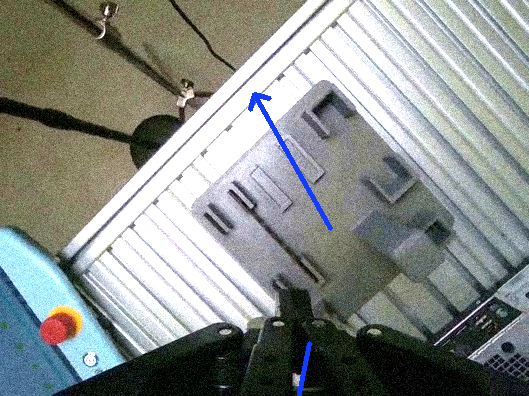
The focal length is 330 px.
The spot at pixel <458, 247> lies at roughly 36.4cm from the camera.
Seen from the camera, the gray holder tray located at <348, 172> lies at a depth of 35.3cm.
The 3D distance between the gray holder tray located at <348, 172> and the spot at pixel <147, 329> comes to 29.5cm.
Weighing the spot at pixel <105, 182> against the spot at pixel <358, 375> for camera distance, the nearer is the spot at pixel <358, 375>.
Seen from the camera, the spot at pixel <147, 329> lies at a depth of 38.7cm.
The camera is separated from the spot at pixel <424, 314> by 37.3cm.
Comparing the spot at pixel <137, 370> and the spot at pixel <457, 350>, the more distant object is the spot at pixel <457, 350>.
